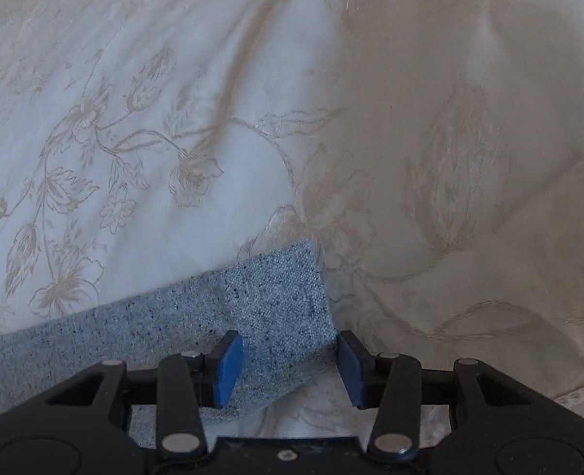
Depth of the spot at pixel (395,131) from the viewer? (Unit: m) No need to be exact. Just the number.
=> 0.14
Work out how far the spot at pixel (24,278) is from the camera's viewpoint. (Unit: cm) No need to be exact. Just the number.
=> 24
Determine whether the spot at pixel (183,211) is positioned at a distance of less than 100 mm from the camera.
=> no
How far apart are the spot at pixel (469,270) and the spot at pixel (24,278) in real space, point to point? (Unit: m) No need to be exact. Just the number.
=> 0.31
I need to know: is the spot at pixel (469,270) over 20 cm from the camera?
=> no
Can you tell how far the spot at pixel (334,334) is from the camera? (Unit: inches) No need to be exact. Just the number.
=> 5
